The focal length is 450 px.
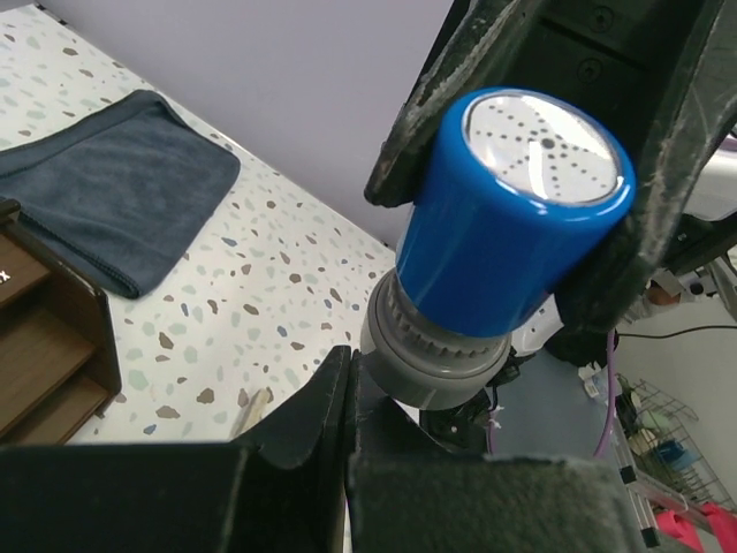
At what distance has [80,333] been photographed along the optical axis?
1.024ft

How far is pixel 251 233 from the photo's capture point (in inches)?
24.38

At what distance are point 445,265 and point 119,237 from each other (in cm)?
48.6

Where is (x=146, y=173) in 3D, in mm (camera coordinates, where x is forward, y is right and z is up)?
(545, -280, 130)

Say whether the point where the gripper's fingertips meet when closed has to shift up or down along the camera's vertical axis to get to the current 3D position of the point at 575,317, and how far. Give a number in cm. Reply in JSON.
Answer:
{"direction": "up", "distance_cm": 1.9}

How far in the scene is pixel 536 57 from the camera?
124 millimetres

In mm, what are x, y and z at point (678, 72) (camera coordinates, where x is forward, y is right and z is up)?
(80, 54, 37)

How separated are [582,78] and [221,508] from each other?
13.4cm

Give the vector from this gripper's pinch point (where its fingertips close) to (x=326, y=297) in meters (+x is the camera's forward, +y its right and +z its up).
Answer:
(0.491, -0.062, -0.001)

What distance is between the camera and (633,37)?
0.381 ft

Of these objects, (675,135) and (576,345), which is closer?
(675,135)

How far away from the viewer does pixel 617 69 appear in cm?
12.0

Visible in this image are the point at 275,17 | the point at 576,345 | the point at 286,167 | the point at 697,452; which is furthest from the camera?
the point at 697,452

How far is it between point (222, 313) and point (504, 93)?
490mm

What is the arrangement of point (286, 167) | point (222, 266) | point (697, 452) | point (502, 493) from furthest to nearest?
point (697, 452), point (286, 167), point (222, 266), point (502, 493)

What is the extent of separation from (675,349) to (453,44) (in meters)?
2.41

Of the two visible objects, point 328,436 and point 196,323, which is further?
point 196,323

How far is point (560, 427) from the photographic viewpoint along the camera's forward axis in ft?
2.73

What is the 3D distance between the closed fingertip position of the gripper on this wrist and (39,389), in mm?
246

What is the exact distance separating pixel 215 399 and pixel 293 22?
53.7cm

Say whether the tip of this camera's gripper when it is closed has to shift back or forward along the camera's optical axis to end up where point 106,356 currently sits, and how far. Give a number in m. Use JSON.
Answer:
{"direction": "forward", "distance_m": 0.173}

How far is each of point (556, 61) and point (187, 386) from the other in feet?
1.38

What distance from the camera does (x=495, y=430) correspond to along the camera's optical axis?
2.300 ft

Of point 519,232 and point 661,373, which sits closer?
point 519,232

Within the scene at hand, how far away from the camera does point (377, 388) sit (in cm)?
10.2

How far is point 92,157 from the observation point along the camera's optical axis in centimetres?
50.5

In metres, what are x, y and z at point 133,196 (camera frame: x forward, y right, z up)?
(0.513, -0.280, 0.096)
